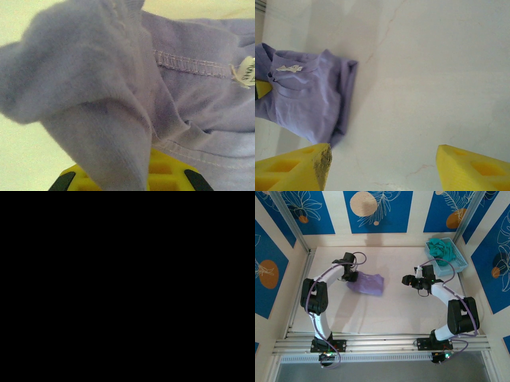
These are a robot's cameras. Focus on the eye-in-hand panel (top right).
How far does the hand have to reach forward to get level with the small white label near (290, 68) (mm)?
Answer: Roughly 223mm.
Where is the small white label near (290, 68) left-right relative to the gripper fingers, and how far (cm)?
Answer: Best guess: 18.2cm to the left.
